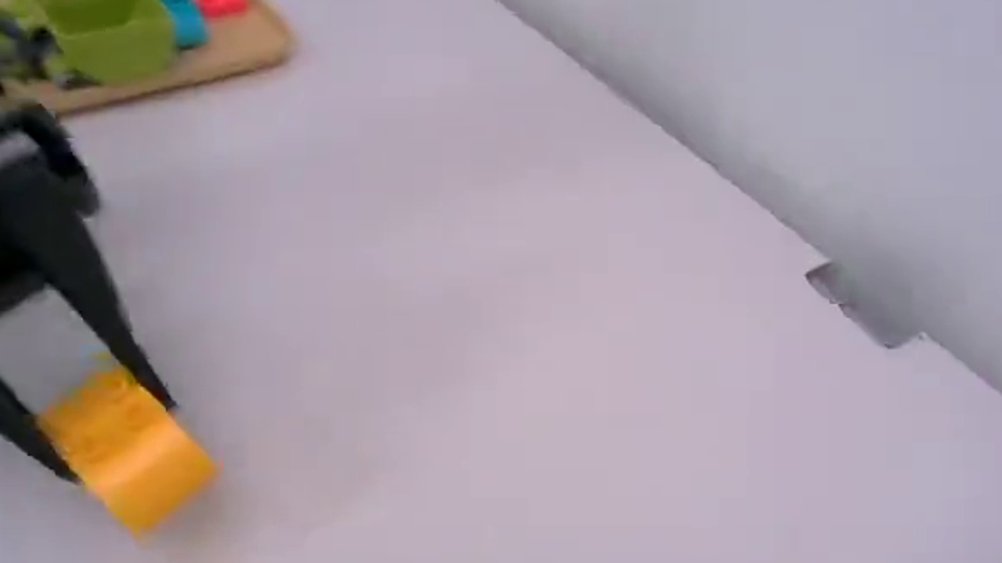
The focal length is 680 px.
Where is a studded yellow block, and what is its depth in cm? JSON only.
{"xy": [114, 436], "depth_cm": 21.7}
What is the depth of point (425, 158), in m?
0.426
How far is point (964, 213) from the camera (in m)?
0.362
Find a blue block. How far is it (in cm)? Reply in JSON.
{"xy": [192, 35], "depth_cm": 45.7}
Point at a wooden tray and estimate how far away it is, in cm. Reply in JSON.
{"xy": [249, 40], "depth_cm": 48.1}
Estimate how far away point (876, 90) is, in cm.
37.5
